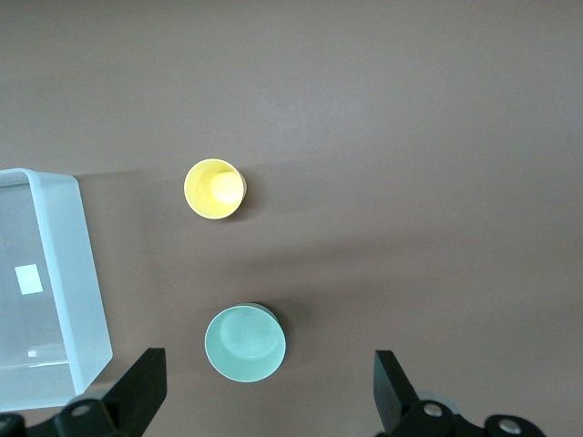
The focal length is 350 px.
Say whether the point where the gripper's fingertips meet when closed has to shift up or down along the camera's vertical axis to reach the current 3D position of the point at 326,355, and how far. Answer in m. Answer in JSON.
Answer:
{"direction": "down", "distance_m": 0.153}

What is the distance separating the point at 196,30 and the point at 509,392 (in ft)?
2.41

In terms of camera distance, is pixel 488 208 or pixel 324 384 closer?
pixel 488 208

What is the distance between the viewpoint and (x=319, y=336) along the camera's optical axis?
1.853 feet

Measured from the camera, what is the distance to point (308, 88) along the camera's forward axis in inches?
19.78

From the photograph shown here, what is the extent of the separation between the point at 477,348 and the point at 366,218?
0.904 feet

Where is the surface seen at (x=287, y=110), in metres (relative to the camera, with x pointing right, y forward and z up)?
(-0.010, 0.509, 0.162)

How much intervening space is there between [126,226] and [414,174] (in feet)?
1.46

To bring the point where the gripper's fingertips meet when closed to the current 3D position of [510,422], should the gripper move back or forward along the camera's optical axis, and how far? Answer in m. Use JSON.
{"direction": "back", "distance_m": 0.069}

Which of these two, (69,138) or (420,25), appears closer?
(420,25)

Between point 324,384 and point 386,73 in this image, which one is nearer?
point 386,73

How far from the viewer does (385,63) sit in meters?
0.49

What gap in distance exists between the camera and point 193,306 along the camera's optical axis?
565 mm

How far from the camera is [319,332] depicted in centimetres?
56.4

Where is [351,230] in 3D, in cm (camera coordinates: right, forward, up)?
(8.6, 53.6, -1.3)

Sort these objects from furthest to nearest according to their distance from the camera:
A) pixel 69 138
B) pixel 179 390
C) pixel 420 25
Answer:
pixel 179 390 > pixel 69 138 > pixel 420 25

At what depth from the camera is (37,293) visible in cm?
56.5

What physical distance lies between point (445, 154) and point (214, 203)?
34.3 cm

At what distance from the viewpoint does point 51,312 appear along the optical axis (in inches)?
22.46

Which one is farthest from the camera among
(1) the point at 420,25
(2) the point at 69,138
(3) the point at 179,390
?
(3) the point at 179,390

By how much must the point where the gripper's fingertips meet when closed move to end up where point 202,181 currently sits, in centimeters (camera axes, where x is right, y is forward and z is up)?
(-11.8, 33.2, 12.0)

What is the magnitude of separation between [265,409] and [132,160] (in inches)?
17.93

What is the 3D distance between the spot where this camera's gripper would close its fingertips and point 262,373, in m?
0.40

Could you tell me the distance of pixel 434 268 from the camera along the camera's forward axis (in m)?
0.54

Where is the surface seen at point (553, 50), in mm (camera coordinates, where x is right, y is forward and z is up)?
(356, 482, 236)

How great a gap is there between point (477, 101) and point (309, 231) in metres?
0.30

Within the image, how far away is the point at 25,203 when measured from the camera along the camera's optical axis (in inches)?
21.49
